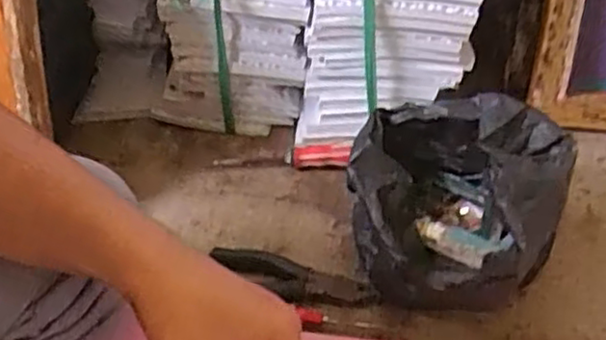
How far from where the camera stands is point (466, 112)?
56.2 centimetres

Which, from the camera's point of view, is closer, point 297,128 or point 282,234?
point 282,234

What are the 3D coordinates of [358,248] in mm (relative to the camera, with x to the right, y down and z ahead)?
(49, 68, 603)

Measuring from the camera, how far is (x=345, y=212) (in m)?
0.663

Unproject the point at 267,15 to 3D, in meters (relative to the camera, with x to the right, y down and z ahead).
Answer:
(-0.034, -0.148, 0.660)

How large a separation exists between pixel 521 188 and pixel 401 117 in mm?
136

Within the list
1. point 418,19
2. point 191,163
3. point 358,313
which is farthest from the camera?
point 191,163

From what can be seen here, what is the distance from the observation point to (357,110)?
0.712 m

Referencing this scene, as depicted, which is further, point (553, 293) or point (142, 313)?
point (553, 293)

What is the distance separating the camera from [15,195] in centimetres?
37.9

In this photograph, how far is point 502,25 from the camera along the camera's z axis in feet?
2.517

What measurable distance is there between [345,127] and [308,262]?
0.161m

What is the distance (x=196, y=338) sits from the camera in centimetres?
39.2

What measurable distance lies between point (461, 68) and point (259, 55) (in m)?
0.202

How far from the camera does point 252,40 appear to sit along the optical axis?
2.231 feet

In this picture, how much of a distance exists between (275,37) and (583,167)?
1.121 feet

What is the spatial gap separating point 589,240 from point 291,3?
0.355 m

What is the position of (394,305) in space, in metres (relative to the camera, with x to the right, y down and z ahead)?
(0.078, 0.115, 0.586)

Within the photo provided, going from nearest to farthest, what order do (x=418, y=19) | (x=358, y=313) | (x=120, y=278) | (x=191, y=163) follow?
(x=120, y=278)
(x=358, y=313)
(x=418, y=19)
(x=191, y=163)

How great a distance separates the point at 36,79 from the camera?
1.887ft

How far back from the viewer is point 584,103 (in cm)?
72.9

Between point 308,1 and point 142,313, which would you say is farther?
point 308,1

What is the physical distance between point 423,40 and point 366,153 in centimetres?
16.5
